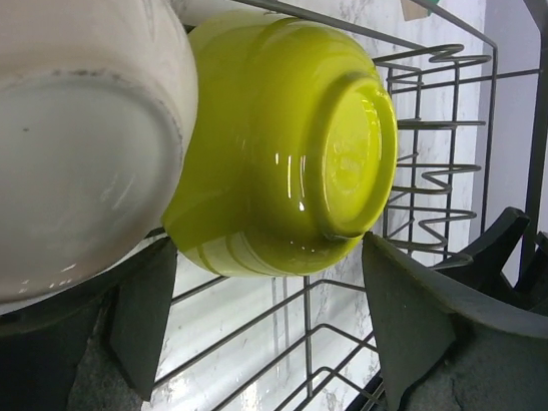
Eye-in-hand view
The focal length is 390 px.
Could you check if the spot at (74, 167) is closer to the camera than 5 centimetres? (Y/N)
N
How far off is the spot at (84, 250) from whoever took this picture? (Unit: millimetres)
About 87 millimetres from the camera.
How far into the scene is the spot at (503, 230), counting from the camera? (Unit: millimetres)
287 millimetres from the camera.
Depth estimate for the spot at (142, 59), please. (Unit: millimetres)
Its depth is about 71 millimetres.
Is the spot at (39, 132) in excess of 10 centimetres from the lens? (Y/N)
N
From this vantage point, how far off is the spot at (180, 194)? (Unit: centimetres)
Roughly 12.0 centimetres from the viewpoint.
